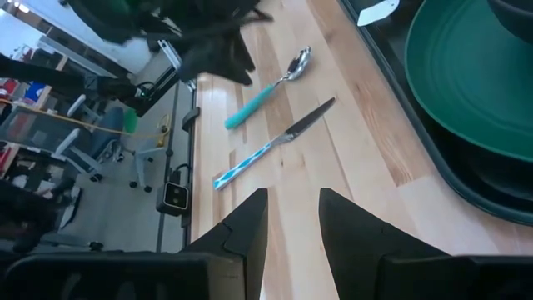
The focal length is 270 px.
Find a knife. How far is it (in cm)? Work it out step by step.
Location: (301, 126)
Edge pixels: (214, 188), (332, 104)
Size in pixels = √((332 - 214)² + (188 - 104)²) = 145 px
Real size ≈ 22.2 cm
Distance = focal length × real size / size in pixels = 270 × 22.2 / 145 = 41.3 cm
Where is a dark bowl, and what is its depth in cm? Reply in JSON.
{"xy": [519, 20], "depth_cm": 17.1}
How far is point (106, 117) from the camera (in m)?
2.485
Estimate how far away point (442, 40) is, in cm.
27.2
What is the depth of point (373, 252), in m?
0.062
